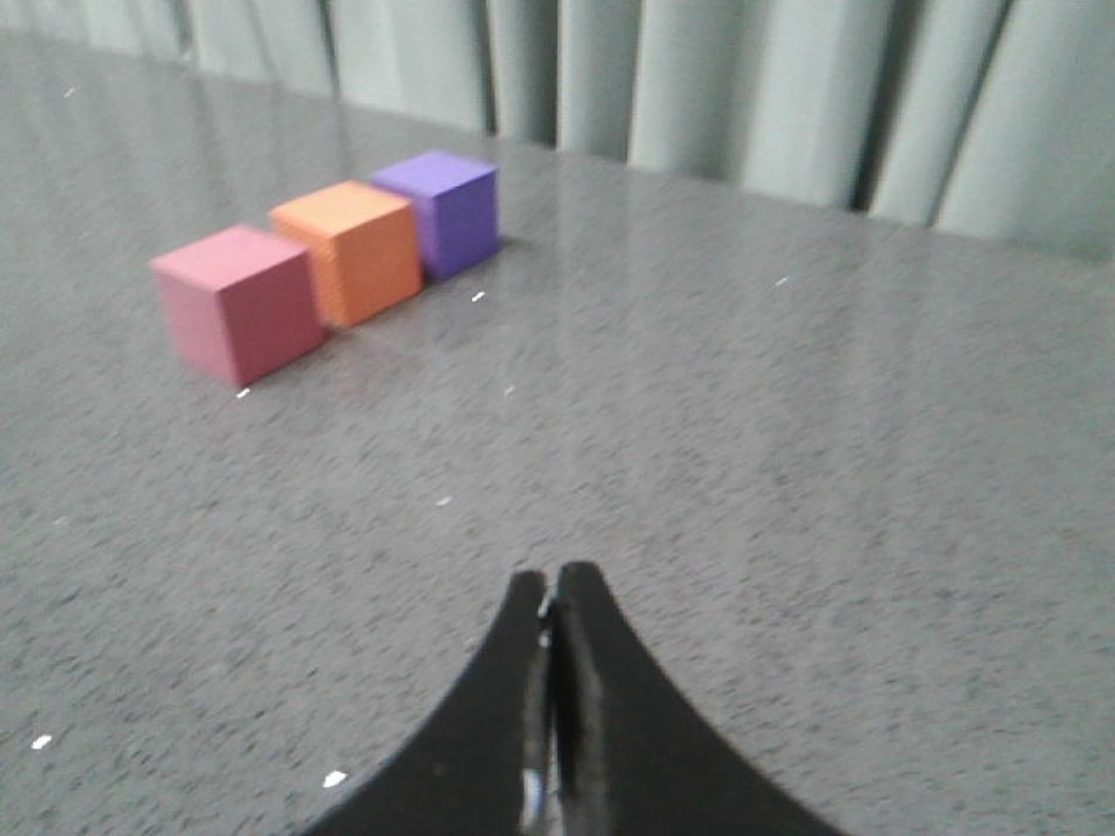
### If the purple cube at <450, 190> started tipping sideways toward the square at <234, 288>, which side of the purple cube at <450, 190>, right or left as the camera sees it, would need a brace?
(A) left
(B) right
A

### From the middle of the image, which direction, left or right, should a sideways sweep go so that it meets the orange cube at <358, 234> on its way to the border?
(A) right
(B) left
B

### Tap the square on its right side, camera view. Does the square end up farther or closer, relative to the purple cube at <450, 190>?
(A) closer
(B) farther
B

